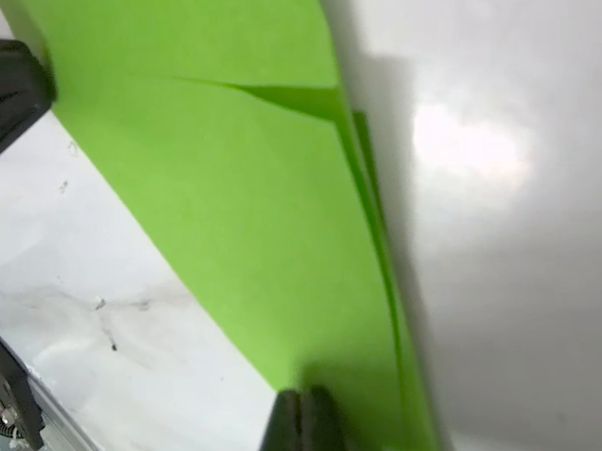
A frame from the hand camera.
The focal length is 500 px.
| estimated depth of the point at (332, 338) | 8.7 cm |
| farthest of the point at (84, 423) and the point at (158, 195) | the point at (84, 423) |
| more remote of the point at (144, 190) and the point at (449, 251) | the point at (144, 190) |
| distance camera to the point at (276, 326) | 9.7 cm |
